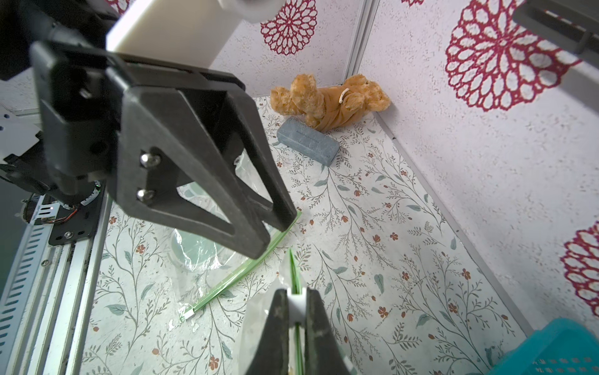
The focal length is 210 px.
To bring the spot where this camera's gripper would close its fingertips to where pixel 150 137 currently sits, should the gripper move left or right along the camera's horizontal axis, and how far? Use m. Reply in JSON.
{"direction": "left", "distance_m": 0.062}

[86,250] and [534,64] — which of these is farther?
[86,250]

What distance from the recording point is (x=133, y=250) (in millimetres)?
400

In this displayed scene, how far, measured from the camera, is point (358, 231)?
45.8cm

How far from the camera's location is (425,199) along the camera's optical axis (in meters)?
0.514

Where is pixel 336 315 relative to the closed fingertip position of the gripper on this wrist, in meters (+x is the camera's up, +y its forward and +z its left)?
(-0.166, 0.275, -0.069)

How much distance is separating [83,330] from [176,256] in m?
0.155

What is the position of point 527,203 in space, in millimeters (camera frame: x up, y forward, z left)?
(-33, 377, -417)

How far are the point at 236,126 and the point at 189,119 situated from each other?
0.036 m

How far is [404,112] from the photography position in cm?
60.2

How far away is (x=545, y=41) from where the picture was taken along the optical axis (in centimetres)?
31.9

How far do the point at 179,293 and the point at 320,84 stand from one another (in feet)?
2.461

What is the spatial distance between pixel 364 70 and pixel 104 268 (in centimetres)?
85.5

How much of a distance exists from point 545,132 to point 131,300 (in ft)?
2.410

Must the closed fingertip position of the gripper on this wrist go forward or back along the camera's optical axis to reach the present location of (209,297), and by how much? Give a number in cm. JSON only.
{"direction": "forward", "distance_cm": 25.7}

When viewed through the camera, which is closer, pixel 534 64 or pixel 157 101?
pixel 157 101

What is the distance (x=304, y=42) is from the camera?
665 millimetres

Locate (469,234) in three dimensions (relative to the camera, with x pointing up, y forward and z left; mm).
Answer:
(-111, 488, -402)

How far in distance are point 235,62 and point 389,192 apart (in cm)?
57.4

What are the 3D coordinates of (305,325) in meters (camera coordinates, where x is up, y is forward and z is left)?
(-0.051, 0.081, -0.003)

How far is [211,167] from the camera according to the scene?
9.1 cm

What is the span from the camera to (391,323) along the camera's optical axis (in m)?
0.369

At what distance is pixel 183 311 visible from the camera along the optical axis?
346mm

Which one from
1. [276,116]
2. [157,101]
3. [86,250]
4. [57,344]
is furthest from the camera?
[276,116]

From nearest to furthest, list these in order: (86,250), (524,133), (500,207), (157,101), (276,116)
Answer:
(157,101) → (524,133) → (86,250) → (500,207) → (276,116)

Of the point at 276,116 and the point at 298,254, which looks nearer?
the point at 298,254

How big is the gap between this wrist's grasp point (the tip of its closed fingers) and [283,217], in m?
0.048
